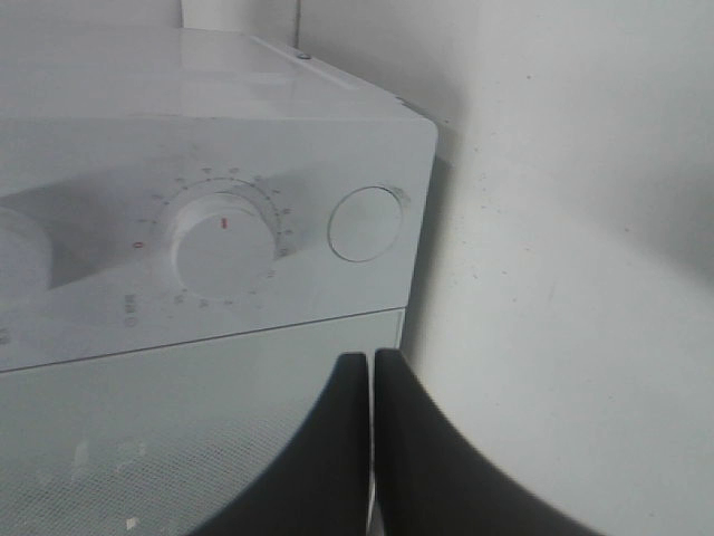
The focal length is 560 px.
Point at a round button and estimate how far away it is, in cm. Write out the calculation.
Position in the image: (365, 223)
Edge pixels: (335, 253), (393, 195)
Size in pixels = sqrt((393 - 335)^2 + (253 - 195)^2) = 82 px
Actual size: about 3.5 cm
Distance from the camera = focal length * actual size / size in pixels = 560 * 3.5 / 82 = 23.9 cm
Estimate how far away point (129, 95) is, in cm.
21.3
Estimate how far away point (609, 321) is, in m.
0.18
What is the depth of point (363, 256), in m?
0.24
